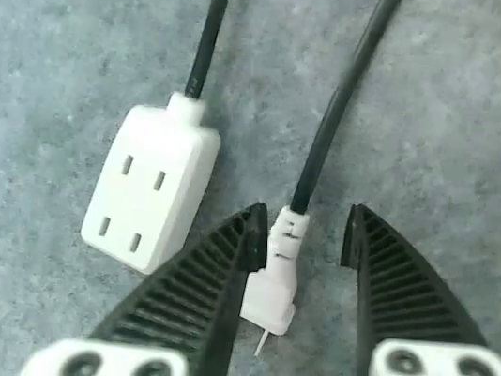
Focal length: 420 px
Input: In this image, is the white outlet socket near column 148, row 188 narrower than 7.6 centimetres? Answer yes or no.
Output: yes
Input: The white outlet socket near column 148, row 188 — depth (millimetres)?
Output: Close to 133 millimetres.
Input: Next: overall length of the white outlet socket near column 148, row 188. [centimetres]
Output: About 6 centimetres.
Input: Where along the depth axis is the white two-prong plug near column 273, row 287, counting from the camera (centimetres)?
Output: Around 13 centimetres.
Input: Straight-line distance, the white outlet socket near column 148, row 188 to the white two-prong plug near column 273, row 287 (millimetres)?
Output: approx 50 millimetres
